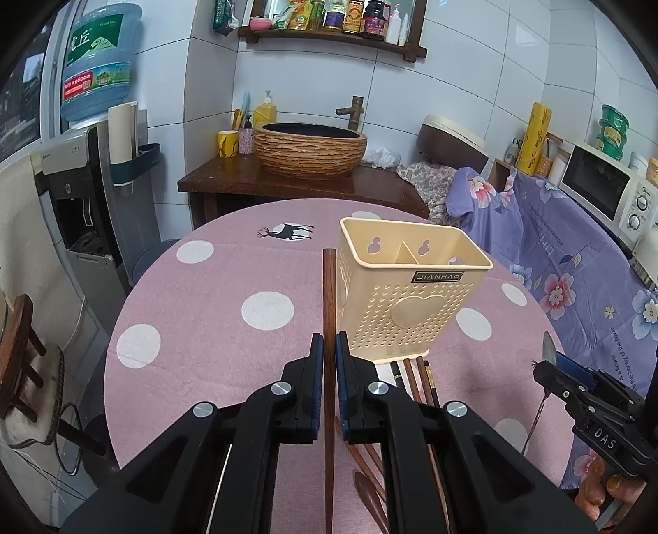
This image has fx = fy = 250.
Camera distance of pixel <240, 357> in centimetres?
That's 26.6 centimeters.
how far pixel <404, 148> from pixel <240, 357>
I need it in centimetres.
That's roughly 109.4 centimeters.
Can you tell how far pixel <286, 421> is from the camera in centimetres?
Pixel <286, 421> sits about 6.6 centimeters away.
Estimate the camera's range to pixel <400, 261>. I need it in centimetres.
It's 25.4 centimeters away.
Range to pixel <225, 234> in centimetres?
44.9 centimeters.
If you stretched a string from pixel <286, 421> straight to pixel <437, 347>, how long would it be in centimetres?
Looks like 30.2 centimeters.
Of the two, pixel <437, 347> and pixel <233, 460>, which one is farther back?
Pixel <437, 347> is the farther one.
